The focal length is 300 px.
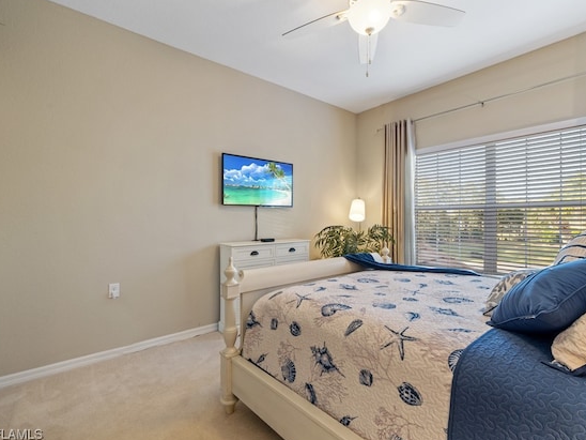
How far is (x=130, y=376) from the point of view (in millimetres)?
2165

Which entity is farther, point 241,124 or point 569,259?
point 241,124

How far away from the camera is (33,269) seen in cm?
222

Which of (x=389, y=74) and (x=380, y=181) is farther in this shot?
(x=380, y=181)

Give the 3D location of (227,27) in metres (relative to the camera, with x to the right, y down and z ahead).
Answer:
(-0.53, -1.59, 2.48)

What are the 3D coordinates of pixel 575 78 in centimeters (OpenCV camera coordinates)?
(247, -123, 243)

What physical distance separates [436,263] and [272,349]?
2.76 metres

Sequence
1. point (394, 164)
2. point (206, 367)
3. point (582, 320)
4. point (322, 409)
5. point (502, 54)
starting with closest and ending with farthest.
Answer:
point (582, 320)
point (322, 409)
point (206, 367)
point (502, 54)
point (394, 164)

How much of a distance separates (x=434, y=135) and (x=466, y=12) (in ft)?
4.70

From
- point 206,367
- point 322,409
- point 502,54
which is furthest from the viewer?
point 502,54

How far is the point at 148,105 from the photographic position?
2.68 metres

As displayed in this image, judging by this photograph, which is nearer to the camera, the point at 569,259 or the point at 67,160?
the point at 569,259

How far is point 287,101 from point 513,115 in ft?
7.95

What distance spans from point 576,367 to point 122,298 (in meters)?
2.84

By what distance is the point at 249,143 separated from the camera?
3.28 meters

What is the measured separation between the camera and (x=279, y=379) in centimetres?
140

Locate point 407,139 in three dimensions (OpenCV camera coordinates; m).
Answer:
(1.45, -1.01, 3.64)

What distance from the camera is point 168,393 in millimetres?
1926

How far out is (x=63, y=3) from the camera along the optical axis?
2.30 metres

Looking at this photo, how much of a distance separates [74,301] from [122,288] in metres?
0.32

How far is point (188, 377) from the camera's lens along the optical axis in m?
2.12

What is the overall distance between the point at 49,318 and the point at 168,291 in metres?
0.82

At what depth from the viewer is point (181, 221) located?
2.85 m
